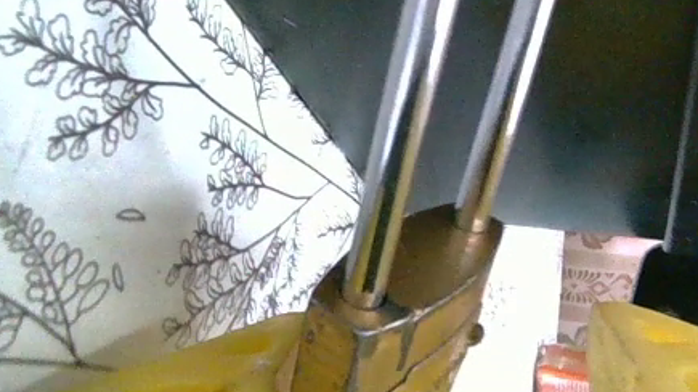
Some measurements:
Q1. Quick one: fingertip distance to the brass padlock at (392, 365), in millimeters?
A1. about 26 millimeters

